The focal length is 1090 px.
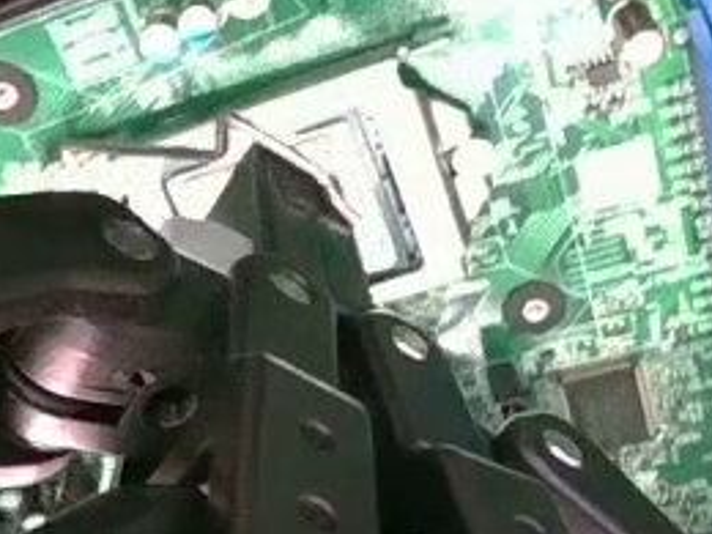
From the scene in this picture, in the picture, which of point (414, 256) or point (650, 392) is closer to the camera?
point (414, 256)

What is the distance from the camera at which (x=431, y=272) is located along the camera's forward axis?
0.674 ft

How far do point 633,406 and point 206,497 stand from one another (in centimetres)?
16.1

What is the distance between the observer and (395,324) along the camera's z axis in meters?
0.13

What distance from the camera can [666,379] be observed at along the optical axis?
0.23m

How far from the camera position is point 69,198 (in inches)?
4.45

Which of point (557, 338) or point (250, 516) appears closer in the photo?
point (250, 516)

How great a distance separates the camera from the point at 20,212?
0.11 meters

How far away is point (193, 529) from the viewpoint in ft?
0.27

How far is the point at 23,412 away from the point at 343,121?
0.306ft

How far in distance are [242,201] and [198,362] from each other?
0.04 metres

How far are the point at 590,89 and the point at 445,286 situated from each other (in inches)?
1.82

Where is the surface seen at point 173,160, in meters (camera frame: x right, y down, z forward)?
(-0.032, -0.019, 0.189)

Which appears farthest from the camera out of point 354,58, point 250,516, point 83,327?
point 354,58

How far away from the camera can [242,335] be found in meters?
0.11

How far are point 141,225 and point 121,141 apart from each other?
2.97 inches

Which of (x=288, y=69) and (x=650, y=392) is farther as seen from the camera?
(x=650, y=392)

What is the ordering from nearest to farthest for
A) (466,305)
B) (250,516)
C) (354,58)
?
1. (250,516)
2. (354,58)
3. (466,305)

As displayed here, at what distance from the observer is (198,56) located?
7.21 inches

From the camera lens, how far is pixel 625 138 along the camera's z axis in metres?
0.20

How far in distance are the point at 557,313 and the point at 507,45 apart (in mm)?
58

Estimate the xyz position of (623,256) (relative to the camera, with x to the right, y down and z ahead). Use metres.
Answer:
(0.049, -0.002, 0.211)

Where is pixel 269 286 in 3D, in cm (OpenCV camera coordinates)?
(-1.0, 0.2, 11.8)
